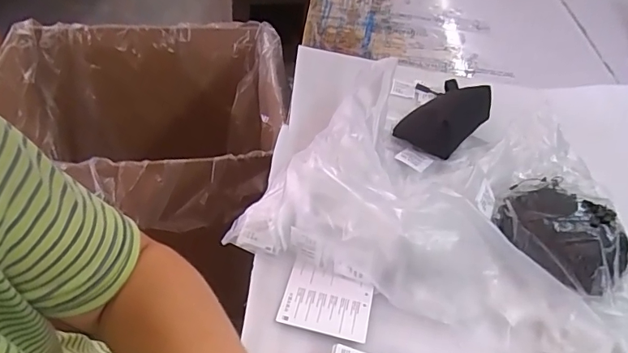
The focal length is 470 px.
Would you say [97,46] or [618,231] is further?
[97,46]

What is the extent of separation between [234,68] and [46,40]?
451mm

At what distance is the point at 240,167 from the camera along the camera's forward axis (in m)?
0.87

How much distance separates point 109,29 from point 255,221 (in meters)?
0.85

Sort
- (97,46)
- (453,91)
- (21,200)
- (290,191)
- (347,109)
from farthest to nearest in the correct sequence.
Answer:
(97,46) → (453,91) → (347,109) → (290,191) → (21,200)

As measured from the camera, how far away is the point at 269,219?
1.676 ft

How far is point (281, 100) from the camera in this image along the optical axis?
1.02 m

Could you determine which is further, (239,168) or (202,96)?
(202,96)

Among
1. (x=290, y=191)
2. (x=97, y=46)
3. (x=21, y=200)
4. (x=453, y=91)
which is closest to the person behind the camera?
(x=21, y=200)

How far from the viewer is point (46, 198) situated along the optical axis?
0.25 metres

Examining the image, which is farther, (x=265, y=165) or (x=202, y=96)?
(x=202, y=96)

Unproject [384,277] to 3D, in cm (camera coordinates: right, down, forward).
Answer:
(7.4, 10.4, 48.8)

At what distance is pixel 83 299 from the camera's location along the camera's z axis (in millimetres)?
283

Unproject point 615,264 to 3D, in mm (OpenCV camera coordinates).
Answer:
(320, 93, 503)

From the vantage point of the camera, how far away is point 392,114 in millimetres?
694

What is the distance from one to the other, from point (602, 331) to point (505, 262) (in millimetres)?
109

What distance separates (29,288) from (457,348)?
37.6cm

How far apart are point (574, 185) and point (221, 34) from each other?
35.48 inches

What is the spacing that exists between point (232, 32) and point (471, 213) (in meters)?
0.89

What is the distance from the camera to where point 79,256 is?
27.3cm

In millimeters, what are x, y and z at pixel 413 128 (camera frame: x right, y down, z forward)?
(135, -66, 635)

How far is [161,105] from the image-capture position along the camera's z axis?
1.25 m

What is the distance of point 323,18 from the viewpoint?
94.7 cm
